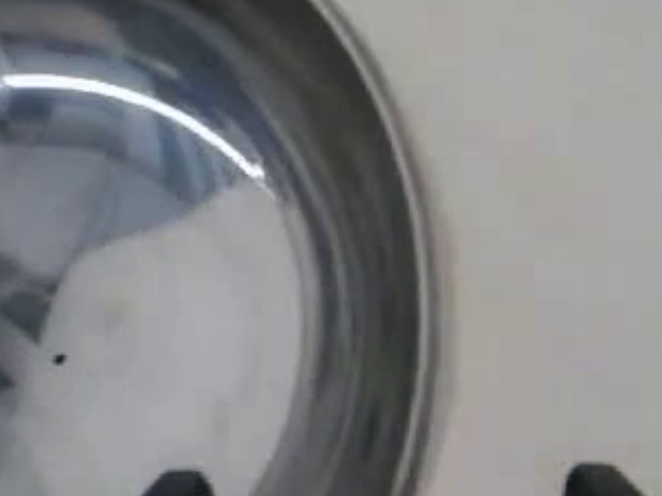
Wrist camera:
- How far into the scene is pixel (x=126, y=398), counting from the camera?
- ~201mm
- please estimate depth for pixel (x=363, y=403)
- ~187mm
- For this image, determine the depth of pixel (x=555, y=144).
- ~193mm
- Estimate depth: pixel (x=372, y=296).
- ~190mm
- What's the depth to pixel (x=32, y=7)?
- ~192mm
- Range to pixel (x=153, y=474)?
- ~197mm
